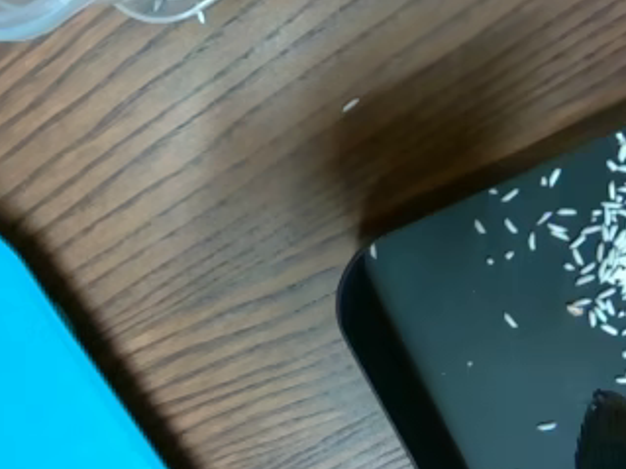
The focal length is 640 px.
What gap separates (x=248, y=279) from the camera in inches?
9.40

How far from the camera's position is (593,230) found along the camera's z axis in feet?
0.737

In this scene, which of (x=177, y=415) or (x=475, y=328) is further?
(x=177, y=415)

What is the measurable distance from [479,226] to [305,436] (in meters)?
0.108

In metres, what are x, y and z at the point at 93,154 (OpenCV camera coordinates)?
(-0.080, -0.029, 0.226)

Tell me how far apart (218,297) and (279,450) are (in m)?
0.069

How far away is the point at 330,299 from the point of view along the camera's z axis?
24.0cm

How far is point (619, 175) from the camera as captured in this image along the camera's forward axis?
21.8cm

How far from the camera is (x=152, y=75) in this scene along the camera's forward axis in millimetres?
217

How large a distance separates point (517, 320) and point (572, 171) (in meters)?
0.057

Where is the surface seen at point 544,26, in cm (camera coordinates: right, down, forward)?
(7.5, -6.8, 20.8)

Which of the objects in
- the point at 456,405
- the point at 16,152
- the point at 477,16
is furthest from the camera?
the point at 456,405

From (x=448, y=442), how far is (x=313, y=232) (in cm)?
9.8

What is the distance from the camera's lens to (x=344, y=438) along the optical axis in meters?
0.258

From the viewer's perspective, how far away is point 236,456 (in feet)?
0.861

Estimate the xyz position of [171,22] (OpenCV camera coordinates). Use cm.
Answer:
(-4.8, -7.3, 21.1)

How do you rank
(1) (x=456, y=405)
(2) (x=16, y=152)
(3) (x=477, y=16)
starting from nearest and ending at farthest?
(3) (x=477, y=16) < (2) (x=16, y=152) < (1) (x=456, y=405)

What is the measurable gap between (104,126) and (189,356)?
9.4cm

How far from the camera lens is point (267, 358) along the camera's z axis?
0.248 m

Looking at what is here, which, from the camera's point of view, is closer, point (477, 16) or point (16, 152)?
point (477, 16)

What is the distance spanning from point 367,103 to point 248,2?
0.053 meters

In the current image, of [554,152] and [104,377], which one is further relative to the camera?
[104,377]

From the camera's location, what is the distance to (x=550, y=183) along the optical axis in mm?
220
